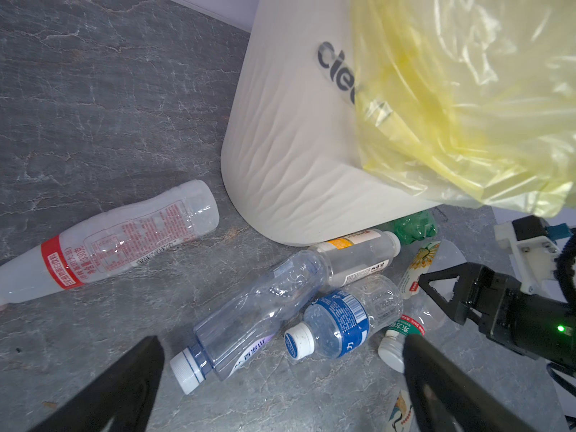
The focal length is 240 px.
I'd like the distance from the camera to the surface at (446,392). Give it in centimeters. ~7.1 cm
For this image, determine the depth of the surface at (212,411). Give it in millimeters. ~246 mm
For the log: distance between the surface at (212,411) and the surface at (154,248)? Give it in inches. ~6.5 in
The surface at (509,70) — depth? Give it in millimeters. ~85 mm
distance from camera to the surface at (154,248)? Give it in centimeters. ~22.4 cm
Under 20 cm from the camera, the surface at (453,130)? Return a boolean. true
